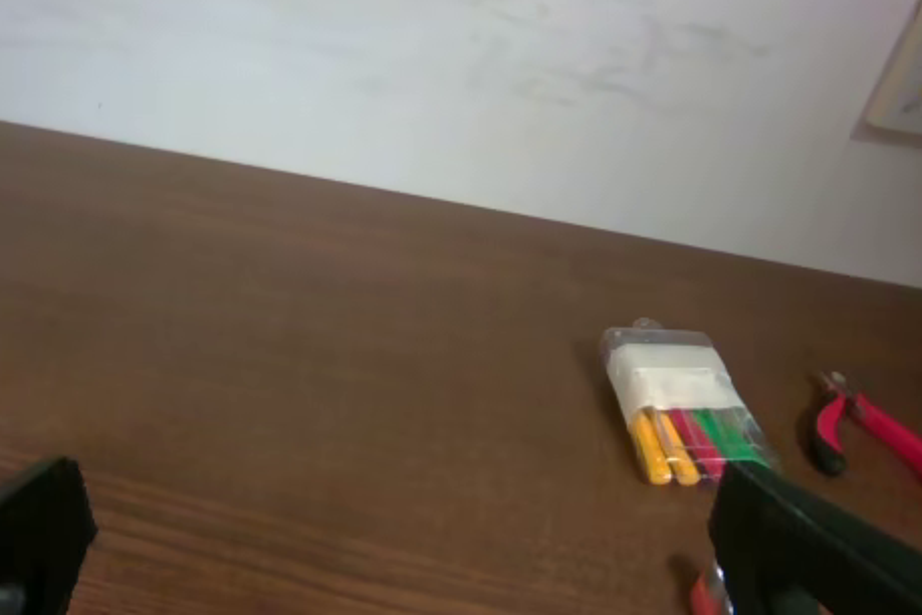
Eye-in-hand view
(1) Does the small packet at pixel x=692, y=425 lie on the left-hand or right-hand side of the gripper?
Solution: right
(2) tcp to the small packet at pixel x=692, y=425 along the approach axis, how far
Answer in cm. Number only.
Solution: 20.8
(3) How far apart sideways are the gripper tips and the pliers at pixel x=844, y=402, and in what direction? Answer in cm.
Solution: right 28.9
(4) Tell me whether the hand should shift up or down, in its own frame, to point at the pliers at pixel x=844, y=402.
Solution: down
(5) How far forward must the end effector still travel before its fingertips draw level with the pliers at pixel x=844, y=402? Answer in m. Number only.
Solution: 0.269
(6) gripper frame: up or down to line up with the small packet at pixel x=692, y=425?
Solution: down
